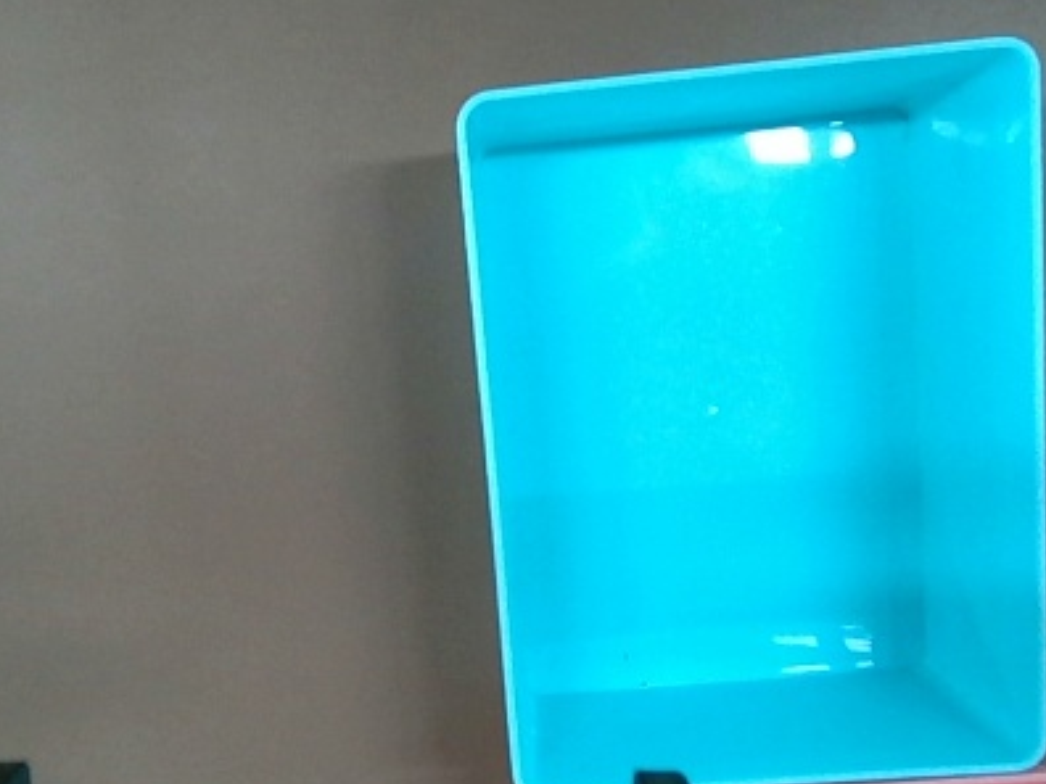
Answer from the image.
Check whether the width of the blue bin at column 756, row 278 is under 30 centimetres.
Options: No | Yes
Yes
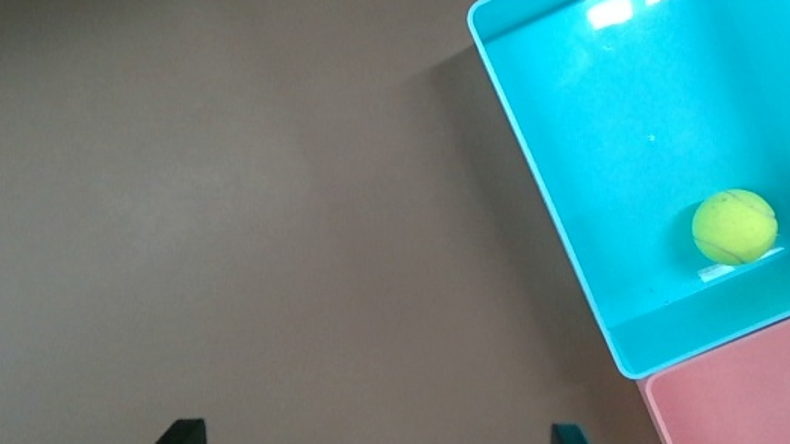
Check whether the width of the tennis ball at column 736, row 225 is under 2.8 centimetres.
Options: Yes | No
No
